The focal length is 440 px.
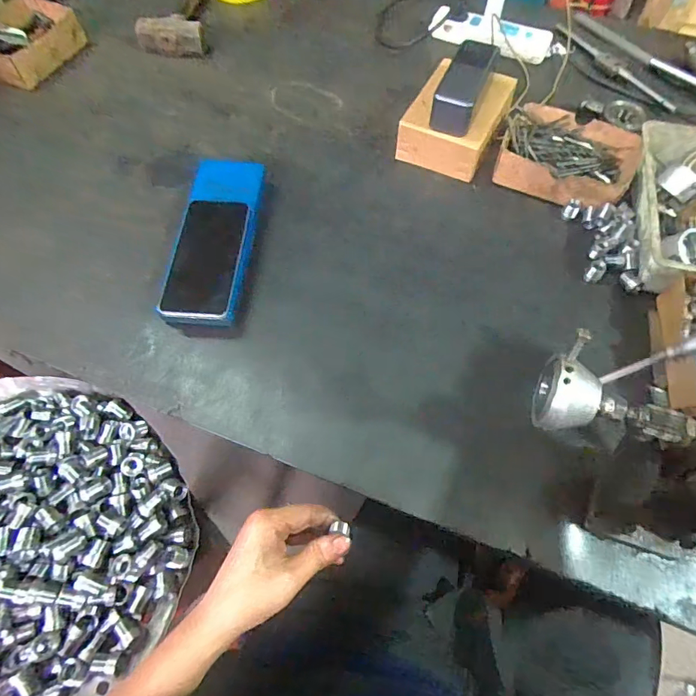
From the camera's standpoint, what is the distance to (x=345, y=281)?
54.5cm

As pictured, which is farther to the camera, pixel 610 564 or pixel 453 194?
pixel 453 194

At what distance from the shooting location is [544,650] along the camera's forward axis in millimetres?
467

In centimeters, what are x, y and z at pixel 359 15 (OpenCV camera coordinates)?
(2.0, -61.5, 81.8)

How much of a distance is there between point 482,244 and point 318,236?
21.8 cm

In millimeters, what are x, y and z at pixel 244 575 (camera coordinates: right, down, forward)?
(-76, 167, 325)

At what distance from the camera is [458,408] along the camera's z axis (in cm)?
47.5

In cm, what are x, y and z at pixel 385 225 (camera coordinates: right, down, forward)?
(5.1, -16.6, 60.0)

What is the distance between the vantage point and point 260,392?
48.0 centimetres

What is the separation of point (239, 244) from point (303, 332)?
13.1 cm

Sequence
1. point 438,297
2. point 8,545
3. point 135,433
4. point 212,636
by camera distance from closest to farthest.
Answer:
point 212,636, point 8,545, point 135,433, point 438,297

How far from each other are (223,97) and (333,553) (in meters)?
0.699

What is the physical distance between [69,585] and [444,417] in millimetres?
389

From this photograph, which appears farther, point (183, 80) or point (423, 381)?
point (183, 80)

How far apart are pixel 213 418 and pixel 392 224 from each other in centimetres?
34.5

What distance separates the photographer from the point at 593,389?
291 millimetres

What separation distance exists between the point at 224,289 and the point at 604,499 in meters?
0.443

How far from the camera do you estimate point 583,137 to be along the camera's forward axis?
62.3cm

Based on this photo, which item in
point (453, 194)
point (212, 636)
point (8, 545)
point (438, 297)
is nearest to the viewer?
point (212, 636)

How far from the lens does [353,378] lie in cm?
49.9

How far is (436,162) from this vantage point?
2.040 ft

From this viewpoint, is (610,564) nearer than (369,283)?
Yes

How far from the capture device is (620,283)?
0.550m
